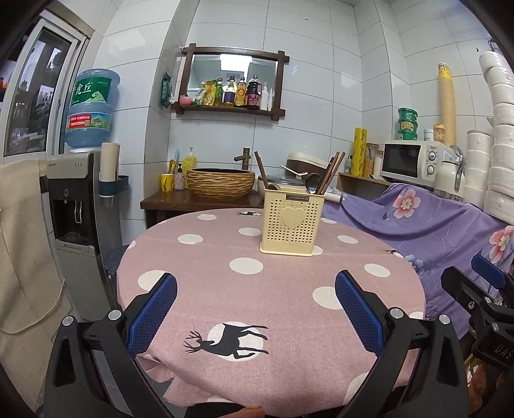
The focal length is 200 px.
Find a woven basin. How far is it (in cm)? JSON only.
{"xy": [209, 183], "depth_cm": 91.5}
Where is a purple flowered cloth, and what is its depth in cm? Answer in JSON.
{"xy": [425, 238], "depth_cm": 58.6}
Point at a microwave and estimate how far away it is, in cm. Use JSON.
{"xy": [409, 161], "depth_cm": 83.0}
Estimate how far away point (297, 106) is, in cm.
126.2
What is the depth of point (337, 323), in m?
0.25
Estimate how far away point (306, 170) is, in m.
1.15
